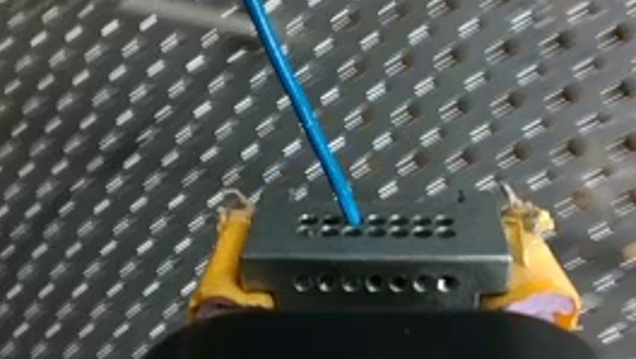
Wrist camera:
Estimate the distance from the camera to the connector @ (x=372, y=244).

About 0.111 metres

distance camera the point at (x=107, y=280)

About 0.360 metres

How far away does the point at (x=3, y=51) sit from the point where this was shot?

About 0.374 metres

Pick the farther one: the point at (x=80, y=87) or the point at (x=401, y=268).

The point at (x=80, y=87)

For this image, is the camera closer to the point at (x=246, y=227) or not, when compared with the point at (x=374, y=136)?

Yes

